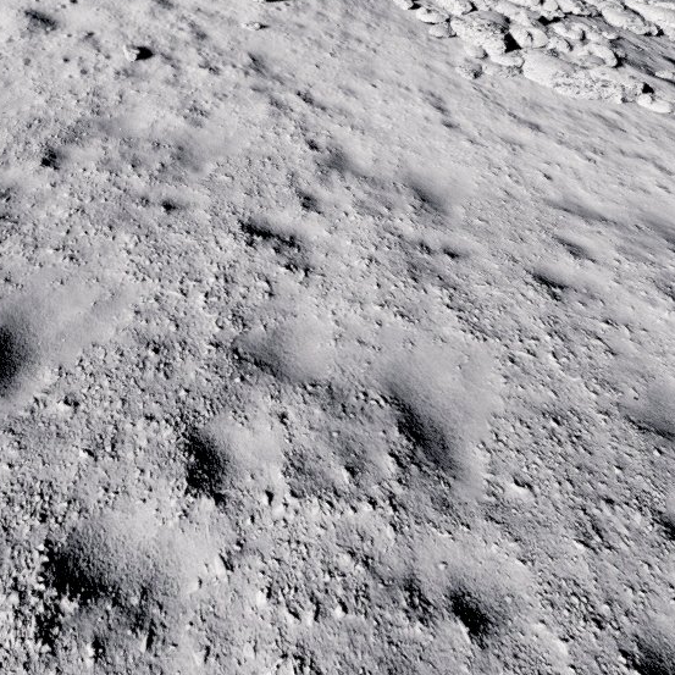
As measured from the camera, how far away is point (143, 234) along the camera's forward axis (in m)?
5.29

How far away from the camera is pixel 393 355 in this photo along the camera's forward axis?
428cm

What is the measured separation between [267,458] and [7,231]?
4703mm

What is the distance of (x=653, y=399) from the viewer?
161 inches

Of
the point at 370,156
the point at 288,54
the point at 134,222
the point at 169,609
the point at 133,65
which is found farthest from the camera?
the point at 288,54

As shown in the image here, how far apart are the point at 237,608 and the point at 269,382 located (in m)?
1.84

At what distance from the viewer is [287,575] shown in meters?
2.90

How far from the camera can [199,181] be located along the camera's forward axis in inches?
243

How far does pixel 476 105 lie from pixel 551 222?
13.9ft

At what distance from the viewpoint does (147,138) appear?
687 cm

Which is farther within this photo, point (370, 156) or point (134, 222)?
point (370, 156)

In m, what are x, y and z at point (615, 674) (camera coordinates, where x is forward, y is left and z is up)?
(2.61, -1.86, -2.24)

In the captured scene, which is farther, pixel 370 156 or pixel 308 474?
pixel 370 156

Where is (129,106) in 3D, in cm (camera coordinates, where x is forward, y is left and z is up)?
(748, 395, 442)

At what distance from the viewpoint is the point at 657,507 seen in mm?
3341

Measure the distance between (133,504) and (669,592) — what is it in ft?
13.7

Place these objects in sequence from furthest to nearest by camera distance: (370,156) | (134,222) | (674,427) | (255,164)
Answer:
1. (370,156)
2. (255,164)
3. (134,222)
4. (674,427)

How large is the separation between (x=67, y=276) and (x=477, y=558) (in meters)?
5.21

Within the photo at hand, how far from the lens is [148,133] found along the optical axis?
275 inches

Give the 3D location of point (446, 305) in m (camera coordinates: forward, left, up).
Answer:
(4.81, -1.36, 0.40)

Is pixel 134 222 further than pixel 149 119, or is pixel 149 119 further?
pixel 149 119

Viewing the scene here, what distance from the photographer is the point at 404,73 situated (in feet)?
30.6

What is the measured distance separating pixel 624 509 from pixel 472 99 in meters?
8.98
